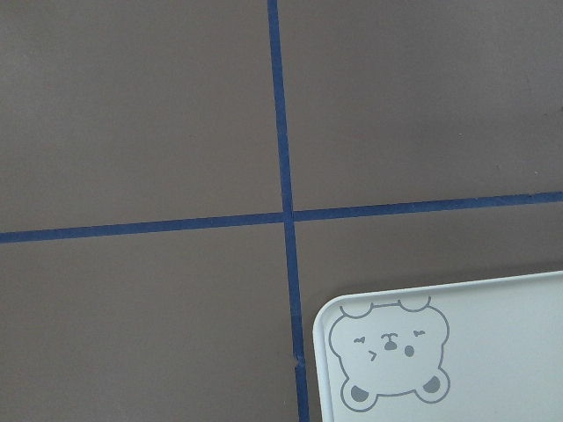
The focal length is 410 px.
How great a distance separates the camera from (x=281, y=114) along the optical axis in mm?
398

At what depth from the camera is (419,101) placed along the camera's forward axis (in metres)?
0.400

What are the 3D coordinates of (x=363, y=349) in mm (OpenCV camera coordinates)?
(76, 127, 382)

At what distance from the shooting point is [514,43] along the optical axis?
0.404 meters

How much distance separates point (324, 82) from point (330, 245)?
0.523 ft

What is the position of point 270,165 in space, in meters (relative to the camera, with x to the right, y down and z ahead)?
(-0.011, -0.046, 0.395)

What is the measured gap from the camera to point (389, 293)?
0.374m

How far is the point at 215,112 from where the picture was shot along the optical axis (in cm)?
39.7

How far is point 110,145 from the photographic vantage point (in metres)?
0.394

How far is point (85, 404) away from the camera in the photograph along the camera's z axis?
0.380 meters

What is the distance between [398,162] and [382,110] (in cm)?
5.3

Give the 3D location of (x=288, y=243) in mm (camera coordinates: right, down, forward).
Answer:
(7, 29, 390)

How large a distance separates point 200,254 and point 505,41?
36.5 cm

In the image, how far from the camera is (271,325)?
38.5 cm

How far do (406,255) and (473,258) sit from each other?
0.064 m

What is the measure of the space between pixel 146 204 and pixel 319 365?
222 mm

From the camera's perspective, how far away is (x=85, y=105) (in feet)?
1.300

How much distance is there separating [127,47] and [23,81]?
0.107m
